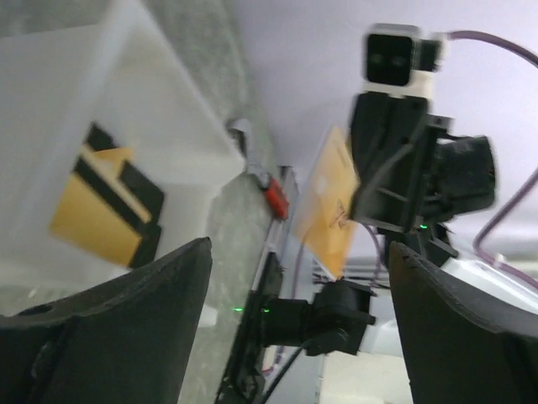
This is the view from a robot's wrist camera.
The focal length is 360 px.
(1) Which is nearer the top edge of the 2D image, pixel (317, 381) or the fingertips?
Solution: the fingertips
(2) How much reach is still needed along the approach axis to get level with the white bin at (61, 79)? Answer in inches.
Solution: 1.8 inches
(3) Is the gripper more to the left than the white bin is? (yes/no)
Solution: no
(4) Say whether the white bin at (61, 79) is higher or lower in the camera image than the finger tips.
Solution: higher
